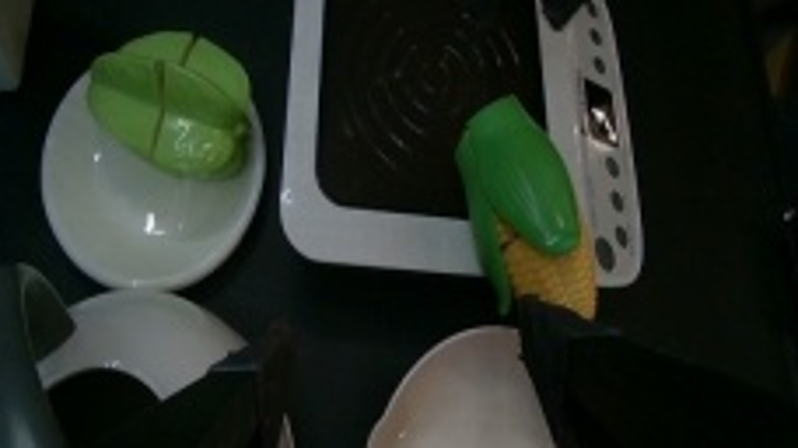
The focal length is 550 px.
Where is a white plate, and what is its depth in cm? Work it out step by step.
Pixel: (127, 222)
Edges: (43, 170), (253, 210)
Span in pixels = sqrt((253 - 43)^2 + (210 - 170)^2) = 214 px
Real span: about 9.5 cm
Depth = focal length * real span / span in pixels = 550 * 9.5 / 214 = 24.4 cm
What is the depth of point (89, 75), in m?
0.263
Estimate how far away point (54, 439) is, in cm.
11.9
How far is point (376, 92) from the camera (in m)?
0.274
